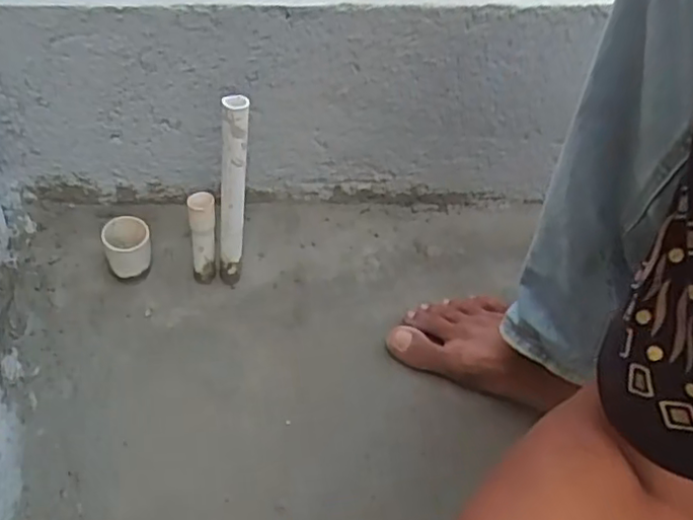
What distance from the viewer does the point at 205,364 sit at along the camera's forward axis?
60.6cm

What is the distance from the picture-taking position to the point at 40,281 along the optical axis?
2.029ft

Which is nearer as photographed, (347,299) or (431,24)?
(431,24)

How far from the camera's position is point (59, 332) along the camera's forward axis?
23.23 inches

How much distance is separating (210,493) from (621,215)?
14.68 inches

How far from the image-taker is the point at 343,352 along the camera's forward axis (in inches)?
24.97

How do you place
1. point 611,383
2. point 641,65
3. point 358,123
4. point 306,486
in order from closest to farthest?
point 611,383
point 641,65
point 306,486
point 358,123

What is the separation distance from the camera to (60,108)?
58.9 centimetres

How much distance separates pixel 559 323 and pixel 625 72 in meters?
0.192

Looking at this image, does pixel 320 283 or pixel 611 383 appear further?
pixel 320 283

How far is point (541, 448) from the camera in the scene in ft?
1.103

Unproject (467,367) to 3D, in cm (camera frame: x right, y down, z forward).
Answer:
(10.7, 10.0, 62.0)

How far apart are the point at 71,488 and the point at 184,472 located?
98 millimetres

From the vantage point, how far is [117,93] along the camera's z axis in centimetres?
59.2

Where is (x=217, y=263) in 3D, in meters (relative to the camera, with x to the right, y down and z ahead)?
(-0.135, 0.003, 0.656)

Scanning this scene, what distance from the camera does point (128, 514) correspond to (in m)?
0.500

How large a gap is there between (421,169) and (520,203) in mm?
134

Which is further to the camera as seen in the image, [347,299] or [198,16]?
[347,299]

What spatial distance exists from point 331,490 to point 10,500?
27.4 centimetres

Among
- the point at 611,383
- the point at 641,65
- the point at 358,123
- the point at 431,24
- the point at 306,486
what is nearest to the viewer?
the point at 611,383

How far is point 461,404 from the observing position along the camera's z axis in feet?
2.023

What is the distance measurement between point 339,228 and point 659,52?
0.391m

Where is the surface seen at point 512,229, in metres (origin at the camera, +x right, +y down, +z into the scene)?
(0.173, -0.031, 0.754)
